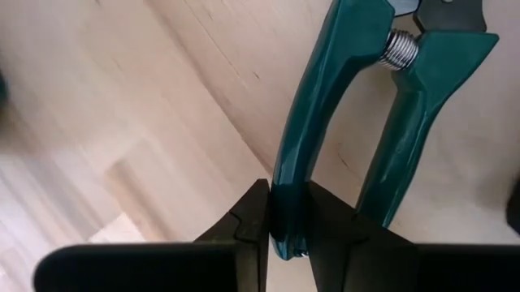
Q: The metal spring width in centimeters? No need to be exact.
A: 1
